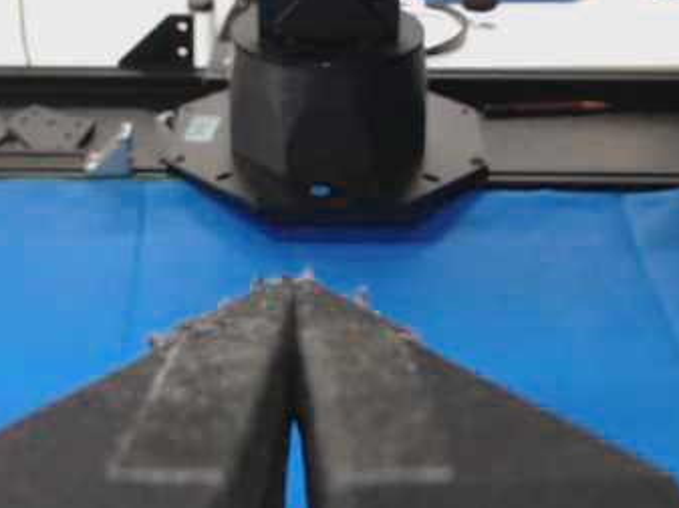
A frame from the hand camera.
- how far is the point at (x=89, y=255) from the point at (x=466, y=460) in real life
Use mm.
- Around 675 millimeters.
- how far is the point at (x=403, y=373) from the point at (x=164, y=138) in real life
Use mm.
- Around 738 millimeters.
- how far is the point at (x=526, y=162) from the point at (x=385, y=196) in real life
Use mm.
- Around 121 millimeters.
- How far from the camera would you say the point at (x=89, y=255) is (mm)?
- Around 750 millimeters.
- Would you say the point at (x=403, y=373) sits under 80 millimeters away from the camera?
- Nope.
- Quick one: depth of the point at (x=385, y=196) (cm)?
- Around 76.3 centimeters.
